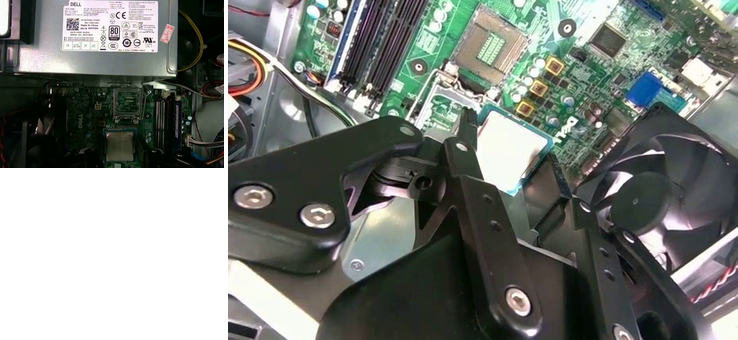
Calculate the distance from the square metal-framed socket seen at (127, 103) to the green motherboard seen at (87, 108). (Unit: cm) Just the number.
7.4

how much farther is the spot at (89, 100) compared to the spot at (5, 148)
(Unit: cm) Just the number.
14.7

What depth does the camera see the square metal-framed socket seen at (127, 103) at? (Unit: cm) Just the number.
25.3

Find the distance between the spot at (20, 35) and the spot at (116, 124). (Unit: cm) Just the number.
19.9

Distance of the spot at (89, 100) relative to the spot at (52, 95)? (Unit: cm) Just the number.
6.5

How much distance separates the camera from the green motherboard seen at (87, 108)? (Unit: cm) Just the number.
25.4

